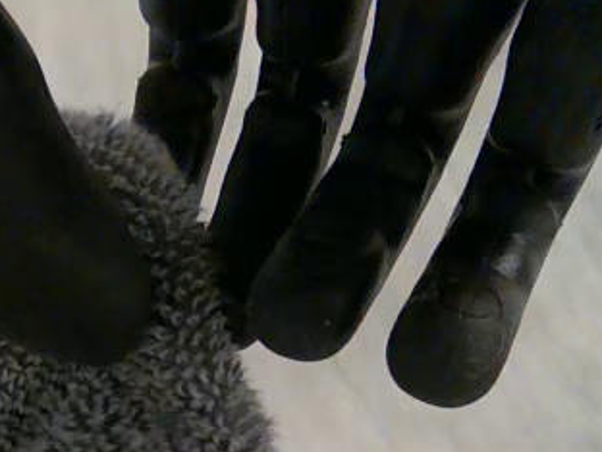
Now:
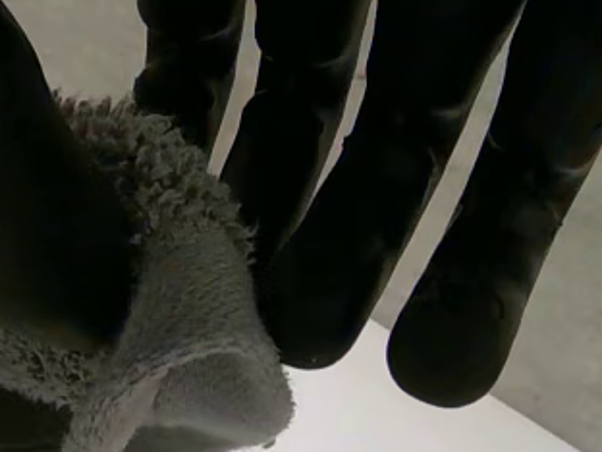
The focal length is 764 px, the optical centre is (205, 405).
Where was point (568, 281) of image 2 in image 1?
out of view
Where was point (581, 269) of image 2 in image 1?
out of view
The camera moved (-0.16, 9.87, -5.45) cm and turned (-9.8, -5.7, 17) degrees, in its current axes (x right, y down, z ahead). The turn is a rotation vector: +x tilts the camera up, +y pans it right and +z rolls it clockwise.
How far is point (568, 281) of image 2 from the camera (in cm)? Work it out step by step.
In image 1: out of view, so can't triangulate
Depth ≈ 60.0 cm
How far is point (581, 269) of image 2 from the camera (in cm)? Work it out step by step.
In image 1: out of view, so can't triangulate
Depth ≈ 59.4 cm
